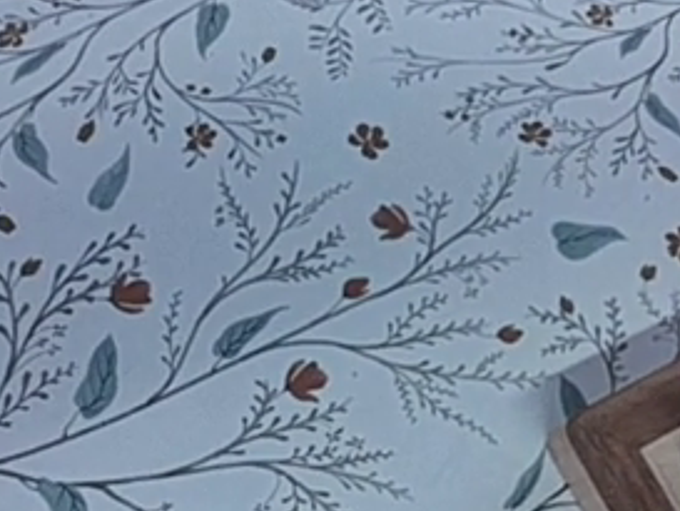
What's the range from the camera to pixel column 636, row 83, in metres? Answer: The depth is 0.385m.
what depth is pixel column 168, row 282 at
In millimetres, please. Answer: Around 320mm.
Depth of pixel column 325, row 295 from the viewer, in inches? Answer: I'd say 12.7in.
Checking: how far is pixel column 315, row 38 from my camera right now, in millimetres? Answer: Approximately 379mm.
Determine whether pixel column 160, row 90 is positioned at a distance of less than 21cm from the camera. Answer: Nope
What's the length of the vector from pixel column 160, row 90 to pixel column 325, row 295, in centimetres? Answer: roughly 11.8cm
